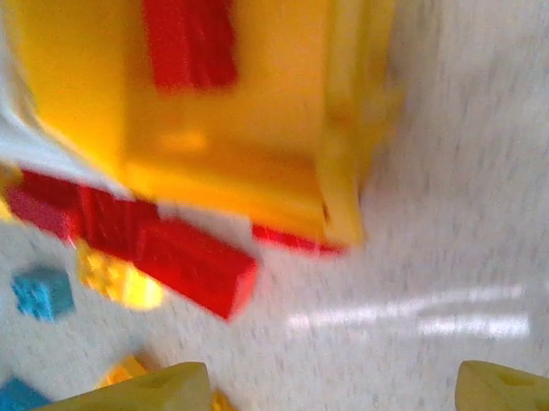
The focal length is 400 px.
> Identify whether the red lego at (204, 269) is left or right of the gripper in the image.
left
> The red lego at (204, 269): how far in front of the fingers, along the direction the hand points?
10.9 cm
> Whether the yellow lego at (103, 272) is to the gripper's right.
no
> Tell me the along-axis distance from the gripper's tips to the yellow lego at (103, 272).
13.8 cm
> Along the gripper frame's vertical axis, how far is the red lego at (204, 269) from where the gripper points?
down by 3.6 cm
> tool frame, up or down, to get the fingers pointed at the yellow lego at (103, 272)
down
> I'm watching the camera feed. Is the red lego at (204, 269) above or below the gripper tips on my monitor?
above
